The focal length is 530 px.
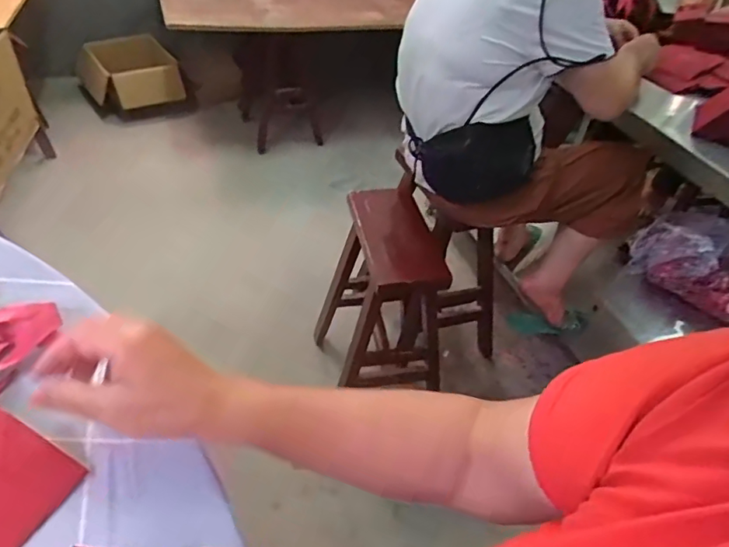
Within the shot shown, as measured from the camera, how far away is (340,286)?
1484 millimetres

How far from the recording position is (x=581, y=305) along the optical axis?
1663 mm

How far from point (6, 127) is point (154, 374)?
1.191 m

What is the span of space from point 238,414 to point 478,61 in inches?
33.98

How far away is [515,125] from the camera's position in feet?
3.500

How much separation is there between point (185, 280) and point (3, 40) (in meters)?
0.772

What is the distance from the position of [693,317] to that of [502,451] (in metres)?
1.618

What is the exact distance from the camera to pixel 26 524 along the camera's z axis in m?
0.341

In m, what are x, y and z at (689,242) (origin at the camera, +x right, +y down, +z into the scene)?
(1.009, -0.095, 1.655)

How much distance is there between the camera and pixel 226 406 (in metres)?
0.367

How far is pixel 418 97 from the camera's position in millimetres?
1073

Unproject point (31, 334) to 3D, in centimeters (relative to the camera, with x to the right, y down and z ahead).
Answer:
(-28.0, 5.1, 44.9)

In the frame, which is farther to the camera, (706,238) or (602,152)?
(706,238)

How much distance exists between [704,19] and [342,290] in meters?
1.264

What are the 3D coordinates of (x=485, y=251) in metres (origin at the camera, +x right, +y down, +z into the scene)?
(0.392, -0.072, 1.730)

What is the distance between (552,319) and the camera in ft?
5.011

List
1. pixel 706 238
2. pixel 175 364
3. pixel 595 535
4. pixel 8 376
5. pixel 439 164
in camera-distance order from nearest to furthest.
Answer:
pixel 595 535, pixel 175 364, pixel 8 376, pixel 439 164, pixel 706 238

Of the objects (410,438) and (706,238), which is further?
(706,238)

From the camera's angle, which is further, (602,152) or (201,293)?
(201,293)

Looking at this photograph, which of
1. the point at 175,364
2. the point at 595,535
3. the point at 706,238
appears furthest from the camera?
the point at 706,238

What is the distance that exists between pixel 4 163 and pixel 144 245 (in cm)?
47.2

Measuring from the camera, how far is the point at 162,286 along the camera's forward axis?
1667 millimetres

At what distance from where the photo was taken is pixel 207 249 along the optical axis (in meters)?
1.729
